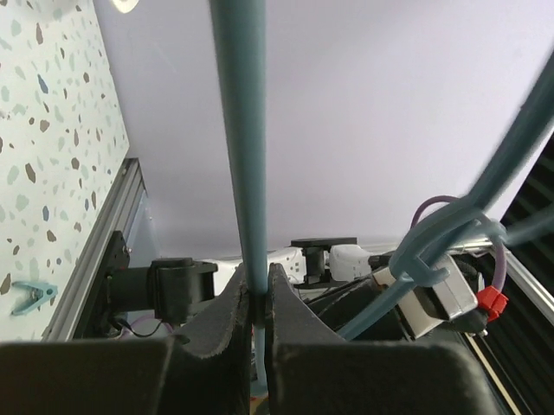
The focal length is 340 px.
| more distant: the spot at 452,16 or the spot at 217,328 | the spot at 452,16 |
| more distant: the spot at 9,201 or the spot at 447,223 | the spot at 9,201 |
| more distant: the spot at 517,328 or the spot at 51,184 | the spot at 517,328 |
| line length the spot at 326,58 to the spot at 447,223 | 0.557 m |
